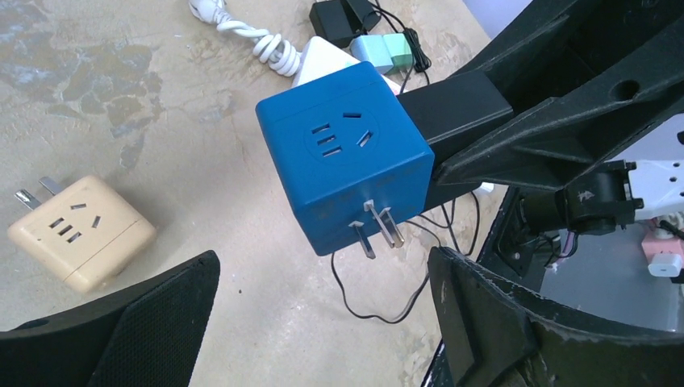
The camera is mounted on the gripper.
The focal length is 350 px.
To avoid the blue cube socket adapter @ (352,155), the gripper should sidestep left.
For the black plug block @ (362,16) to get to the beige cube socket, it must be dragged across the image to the left.
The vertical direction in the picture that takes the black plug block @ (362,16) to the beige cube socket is down.
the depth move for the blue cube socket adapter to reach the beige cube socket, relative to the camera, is farther
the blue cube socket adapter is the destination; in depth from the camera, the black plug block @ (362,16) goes closer
